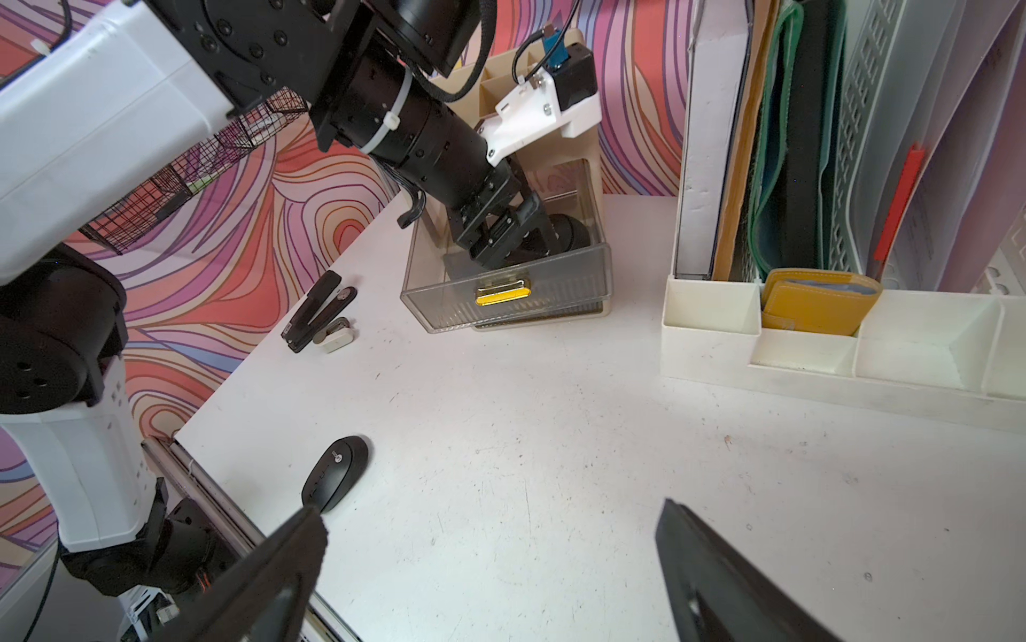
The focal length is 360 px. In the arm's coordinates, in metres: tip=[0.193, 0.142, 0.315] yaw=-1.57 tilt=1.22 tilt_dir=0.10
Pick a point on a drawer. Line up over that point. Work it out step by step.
Drawer: pixel (555, 288)
Going straight down, the gripper lands at: (592, 631)
Error right in the picture ≈ 0.017 m (measured parallel to the ground, though from here the point appears left of the landing spot)
Error up in the picture ≈ 0.227 m
Picture right, in the arm's axes = (cos(yaw), sin(yaw)) = (cos(-1.57), sin(-1.57)) = (0.001, -1.000)
Picture up, in the arm's axes = (-sin(yaw), cos(yaw)) = (1.000, 0.001)
Move = error right × picture right + error up × picture up = 0.017 × (0.001, -1.000) + 0.227 × (1.000, 0.001) = (0.227, -0.017) m
Target = tip + move = (0.193, 0.142) + (0.227, -0.017) = (0.420, 0.125) m
Length of the move = √(0.227² + (-0.017)²) = 0.228 m
Lined up to begin with (within 0.02 m)? 0.228 ≥ 0.02, so no
